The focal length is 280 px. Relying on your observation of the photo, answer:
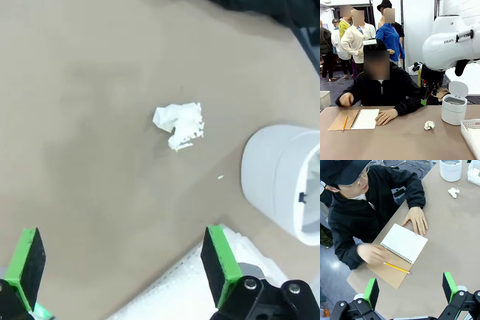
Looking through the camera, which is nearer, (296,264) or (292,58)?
(292,58)

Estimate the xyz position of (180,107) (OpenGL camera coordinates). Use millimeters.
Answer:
(27, 68, -367)

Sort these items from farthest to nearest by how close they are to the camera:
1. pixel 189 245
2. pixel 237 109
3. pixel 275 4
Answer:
pixel 189 245 → pixel 237 109 → pixel 275 4

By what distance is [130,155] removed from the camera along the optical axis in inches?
14.84

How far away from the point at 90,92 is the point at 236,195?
259mm

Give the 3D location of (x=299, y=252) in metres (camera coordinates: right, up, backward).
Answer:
(0.264, -0.172, -0.475)

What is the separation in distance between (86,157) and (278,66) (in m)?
0.311

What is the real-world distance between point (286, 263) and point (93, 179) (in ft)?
1.246

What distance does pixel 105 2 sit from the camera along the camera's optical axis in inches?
12.97

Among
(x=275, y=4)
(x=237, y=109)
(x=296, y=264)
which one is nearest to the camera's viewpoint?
(x=275, y=4)

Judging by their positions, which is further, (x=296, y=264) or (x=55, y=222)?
(x=296, y=264)

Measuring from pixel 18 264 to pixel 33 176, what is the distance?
28.0 centimetres

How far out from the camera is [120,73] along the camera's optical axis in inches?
13.90

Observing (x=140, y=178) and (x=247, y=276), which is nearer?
(x=247, y=276)

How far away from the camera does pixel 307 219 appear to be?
370mm

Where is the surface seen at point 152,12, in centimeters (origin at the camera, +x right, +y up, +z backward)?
(-0.9, 19.6, -34.4)

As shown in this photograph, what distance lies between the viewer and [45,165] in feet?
1.174

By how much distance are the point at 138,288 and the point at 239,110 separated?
12.32 inches

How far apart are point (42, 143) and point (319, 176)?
0.394 metres

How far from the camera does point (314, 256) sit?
19.21 inches

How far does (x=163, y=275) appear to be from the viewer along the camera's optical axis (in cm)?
42.2

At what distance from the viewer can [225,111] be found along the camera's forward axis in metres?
0.390

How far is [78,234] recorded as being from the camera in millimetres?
385
